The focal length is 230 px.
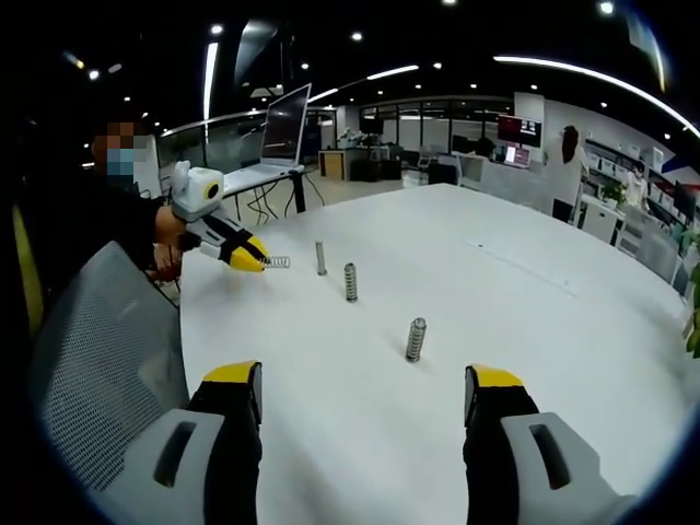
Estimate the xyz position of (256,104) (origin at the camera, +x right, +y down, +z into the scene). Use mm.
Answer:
(-2598, -4161, 4396)

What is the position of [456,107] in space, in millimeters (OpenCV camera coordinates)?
(2429, -3978, 4372)

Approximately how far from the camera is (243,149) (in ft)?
15.708

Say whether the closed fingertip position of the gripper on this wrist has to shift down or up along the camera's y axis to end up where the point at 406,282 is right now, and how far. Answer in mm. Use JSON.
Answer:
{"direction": "up", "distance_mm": 38}

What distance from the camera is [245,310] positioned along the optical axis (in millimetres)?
317

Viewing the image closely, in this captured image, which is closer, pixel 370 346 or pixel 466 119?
pixel 370 346

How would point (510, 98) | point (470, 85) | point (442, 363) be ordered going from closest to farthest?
point (442, 363) → point (510, 98) → point (470, 85)

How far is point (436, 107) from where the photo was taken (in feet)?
15.271

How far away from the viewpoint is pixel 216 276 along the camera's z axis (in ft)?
1.320

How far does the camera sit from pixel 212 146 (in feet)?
14.594

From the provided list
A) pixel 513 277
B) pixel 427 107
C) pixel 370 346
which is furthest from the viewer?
pixel 427 107

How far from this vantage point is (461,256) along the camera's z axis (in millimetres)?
439

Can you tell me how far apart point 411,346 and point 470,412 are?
0.155 meters

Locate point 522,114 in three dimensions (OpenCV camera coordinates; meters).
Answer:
(3.748, -3.525, 3.421)

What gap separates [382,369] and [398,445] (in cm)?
8.9

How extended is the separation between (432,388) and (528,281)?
30.2cm

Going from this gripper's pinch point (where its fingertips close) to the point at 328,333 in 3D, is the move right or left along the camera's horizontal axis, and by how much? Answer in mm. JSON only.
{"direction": "left", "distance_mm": 41}

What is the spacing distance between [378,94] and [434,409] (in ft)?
22.864

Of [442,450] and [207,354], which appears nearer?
[442,450]

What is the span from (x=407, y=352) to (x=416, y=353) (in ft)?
0.039

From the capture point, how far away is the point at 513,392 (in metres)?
0.071

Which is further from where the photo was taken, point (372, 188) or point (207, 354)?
point (372, 188)

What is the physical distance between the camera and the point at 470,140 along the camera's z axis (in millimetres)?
4246

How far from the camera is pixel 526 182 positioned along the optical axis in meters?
0.944

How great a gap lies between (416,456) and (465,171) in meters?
2.765

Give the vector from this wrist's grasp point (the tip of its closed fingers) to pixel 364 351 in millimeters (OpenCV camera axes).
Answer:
(3, 34, 130)

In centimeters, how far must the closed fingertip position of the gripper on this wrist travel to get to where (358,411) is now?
9.9
